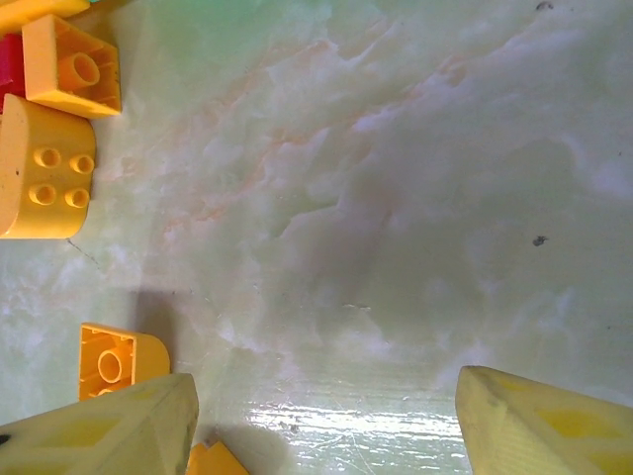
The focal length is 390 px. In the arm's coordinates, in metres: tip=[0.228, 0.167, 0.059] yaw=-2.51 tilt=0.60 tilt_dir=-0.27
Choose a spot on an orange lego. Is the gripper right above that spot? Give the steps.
Orange lego: pixel (111, 358)
Going straight down, the gripper lands at: (378, 343)
Gap right in the picture ~ -0.107 m
Gap up in the picture ~ -0.009 m
Picture right, in the arm's axes = (cos(yaw), sin(yaw)) = (cos(-2.51), sin(-2.51)) = (-0.807, -0.590)
Picture up, in the arm's axes = (-sin(yaw), cos(yaw)) = (0.590, -0.807)
Move = gap right * picture right + gap up * picture up = -0.107 * (-0.807, -0.590) + (-0.009) * (0.590, -0.807) = (0.081, 0.070) m
New position = tip + move = (0.228, 0.167) + (0.081, 0.070) = (0.309, 0.237) m
Distance to move = sqrt(0.081**2 + 0.070**2) = 0.107 m
Lined up (within 0.02 m)? 0.107 >= 0.02, so no
